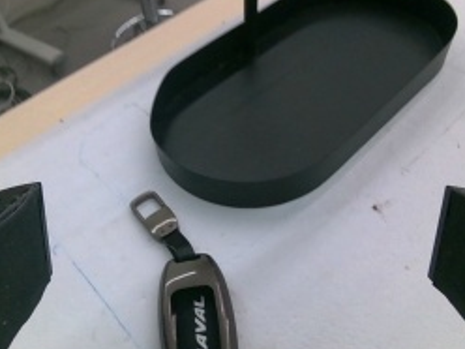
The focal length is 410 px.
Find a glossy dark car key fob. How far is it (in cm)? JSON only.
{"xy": [197, 316], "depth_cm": 22.4}
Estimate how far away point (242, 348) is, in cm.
22.6
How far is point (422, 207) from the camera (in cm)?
26.6
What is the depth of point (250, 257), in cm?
26.0
